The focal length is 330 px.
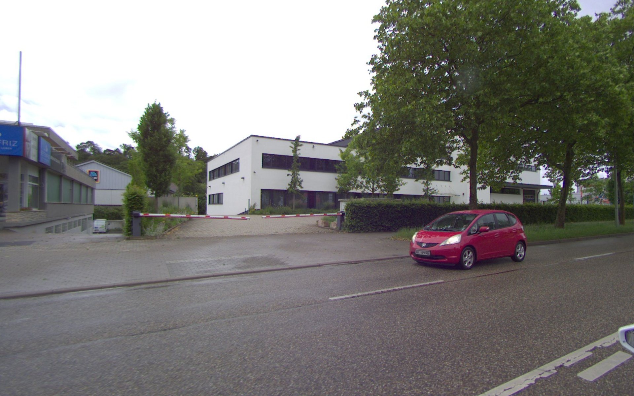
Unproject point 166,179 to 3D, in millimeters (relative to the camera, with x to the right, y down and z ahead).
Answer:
(-8597, -1166, 18317)

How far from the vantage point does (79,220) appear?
3775cm

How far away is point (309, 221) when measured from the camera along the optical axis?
22106 millimetres

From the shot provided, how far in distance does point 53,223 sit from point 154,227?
17679 millimetres

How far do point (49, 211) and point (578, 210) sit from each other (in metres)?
45.8

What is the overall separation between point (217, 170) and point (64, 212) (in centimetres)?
1760

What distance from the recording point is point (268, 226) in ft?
59.4

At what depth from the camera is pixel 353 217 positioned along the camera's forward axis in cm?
1765

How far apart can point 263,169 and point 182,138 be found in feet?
29.3

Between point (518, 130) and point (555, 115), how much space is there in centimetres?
1126

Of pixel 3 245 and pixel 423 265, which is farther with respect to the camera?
pixel 3 245

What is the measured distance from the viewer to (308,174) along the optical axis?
33794mm

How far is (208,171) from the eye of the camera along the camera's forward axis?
4822 centimetres

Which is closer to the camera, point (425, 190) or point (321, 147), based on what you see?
point (321, 147)

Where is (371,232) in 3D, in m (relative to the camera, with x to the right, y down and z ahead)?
(2.71, 1.58, 16.85)

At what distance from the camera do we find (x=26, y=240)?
1186cm

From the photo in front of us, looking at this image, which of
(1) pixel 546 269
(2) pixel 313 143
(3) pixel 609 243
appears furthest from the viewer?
(2) pixel 313 143

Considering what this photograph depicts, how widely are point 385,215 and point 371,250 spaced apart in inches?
300

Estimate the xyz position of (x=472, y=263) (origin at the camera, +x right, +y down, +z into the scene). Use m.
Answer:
(4.15, 1.65, 8.82)

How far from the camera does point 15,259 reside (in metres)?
8.70

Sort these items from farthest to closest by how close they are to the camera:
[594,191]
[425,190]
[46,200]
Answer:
[594,191] > [425,190] > [46,200]

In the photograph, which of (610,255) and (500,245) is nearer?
(500,245)

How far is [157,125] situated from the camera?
17.8 m
